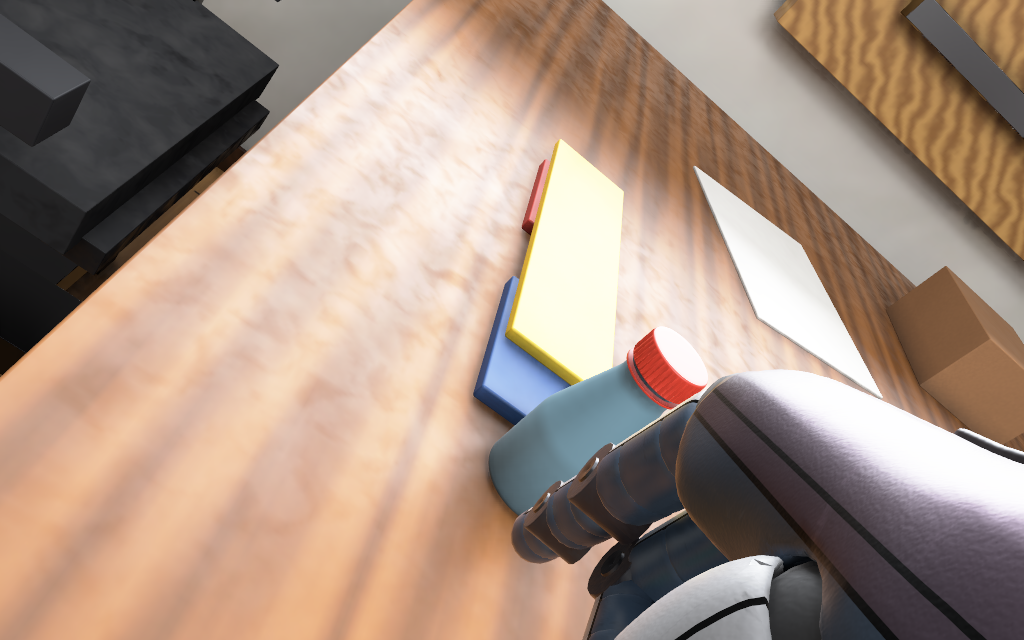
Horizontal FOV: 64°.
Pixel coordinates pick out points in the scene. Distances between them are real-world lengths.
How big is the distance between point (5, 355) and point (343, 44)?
91.7 cm

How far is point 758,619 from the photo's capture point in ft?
0.235

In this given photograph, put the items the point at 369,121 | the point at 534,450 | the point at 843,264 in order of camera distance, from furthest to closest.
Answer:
the point at 843,264 → the point at 369,121 → the point at 534,450

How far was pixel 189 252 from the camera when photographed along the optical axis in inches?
17.30

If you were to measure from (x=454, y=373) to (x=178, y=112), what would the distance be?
733 mm

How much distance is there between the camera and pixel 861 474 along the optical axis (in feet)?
0.251

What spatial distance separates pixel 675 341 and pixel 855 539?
37.3cm

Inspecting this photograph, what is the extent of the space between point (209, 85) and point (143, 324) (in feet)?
2.820

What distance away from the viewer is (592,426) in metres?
0.440

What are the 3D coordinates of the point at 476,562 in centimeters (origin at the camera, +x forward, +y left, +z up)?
(43.1, 1.9, -12.7)

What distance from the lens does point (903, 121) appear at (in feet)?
5.218

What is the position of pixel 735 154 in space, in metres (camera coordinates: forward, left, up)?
(1.447, -0.391, 0.290)

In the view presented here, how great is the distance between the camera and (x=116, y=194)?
0.921m

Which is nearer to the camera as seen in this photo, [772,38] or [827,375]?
[827,375]

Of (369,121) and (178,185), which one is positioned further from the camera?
(178,185)

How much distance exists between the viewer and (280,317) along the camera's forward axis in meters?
0.453

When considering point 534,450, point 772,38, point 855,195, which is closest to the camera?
point 534,450

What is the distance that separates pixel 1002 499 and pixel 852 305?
1.336m

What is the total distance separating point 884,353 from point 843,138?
2.097 feet

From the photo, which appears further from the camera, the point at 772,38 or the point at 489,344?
the point at 772,38

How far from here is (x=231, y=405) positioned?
393 mm

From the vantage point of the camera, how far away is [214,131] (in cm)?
119.0

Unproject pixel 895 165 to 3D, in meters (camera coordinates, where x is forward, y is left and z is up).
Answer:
(1.719, -0.797, 0.321)
